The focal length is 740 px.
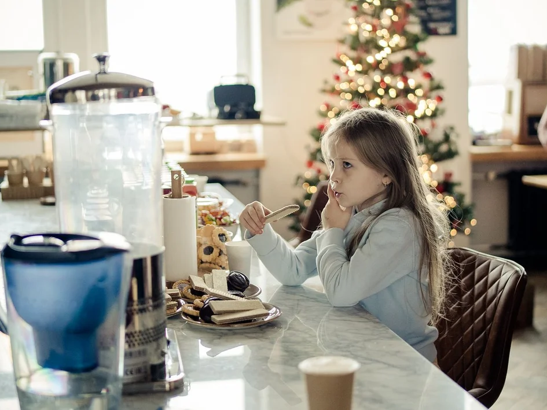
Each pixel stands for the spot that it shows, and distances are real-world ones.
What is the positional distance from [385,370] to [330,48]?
412cm

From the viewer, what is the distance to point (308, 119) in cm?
502

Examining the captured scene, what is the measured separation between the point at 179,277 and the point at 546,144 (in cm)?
406

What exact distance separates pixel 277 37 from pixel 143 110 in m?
3.89

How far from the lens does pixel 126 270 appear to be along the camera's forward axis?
2.86ft

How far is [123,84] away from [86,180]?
0.17 m

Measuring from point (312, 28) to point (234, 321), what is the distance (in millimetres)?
3902

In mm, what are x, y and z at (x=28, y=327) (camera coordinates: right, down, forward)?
(-288, 144, 873)

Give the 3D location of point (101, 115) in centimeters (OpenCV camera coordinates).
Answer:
(-27, -14, 116)

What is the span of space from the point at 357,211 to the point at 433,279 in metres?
0.27

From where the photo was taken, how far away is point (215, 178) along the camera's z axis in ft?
16.6

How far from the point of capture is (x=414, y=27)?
508cm

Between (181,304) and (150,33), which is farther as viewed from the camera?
(150,33)

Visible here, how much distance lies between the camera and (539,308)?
4.25 meters

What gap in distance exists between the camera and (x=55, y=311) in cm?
84

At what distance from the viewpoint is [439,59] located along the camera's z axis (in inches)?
202

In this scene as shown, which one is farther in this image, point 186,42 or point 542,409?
point 186,42

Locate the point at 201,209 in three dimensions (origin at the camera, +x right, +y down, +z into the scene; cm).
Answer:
(-20, 1, 209)

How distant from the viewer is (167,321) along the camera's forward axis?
138cm

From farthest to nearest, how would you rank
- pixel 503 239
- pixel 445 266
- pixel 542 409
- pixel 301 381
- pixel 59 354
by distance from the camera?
pixel 503 239 > pixel 542 409 > pixel 445 266 > pixel 301 381 > pixel 59 354

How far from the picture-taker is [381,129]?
165cm

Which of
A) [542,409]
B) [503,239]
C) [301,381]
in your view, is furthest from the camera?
[503,239]

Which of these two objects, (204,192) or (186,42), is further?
(186,42)
